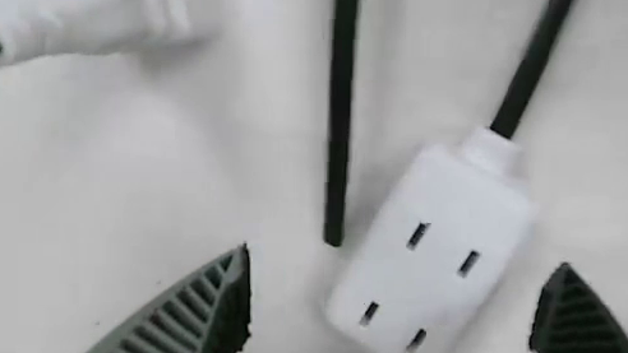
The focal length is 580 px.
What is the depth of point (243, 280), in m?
0.120
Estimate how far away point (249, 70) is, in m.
0.131
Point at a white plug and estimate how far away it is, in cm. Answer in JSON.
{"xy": [443, 238], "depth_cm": 12.7}
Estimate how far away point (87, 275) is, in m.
0.158
